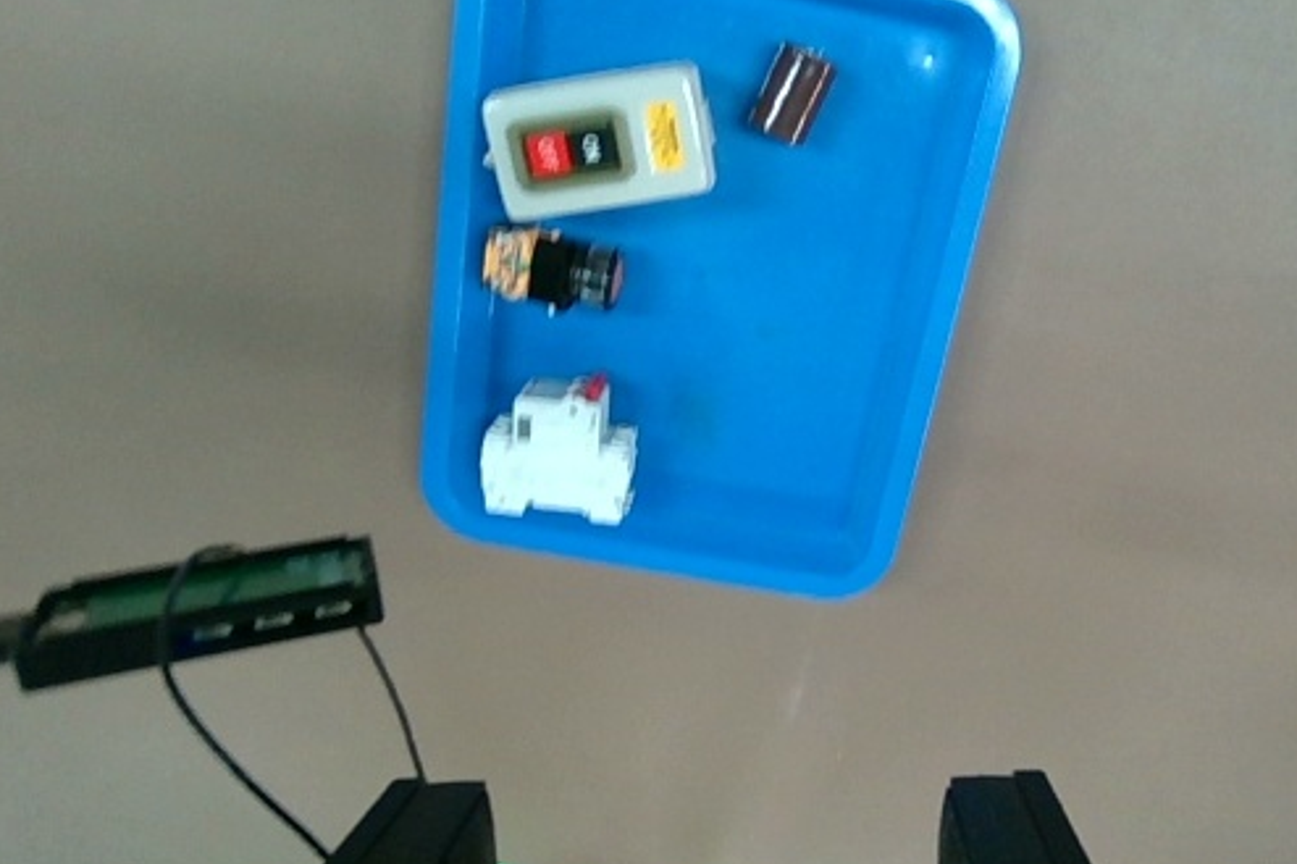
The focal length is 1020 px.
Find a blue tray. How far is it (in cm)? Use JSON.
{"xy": [770, 345], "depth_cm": 55.9}
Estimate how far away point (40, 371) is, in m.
0.56
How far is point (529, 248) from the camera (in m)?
0.51
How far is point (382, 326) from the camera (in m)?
0.55
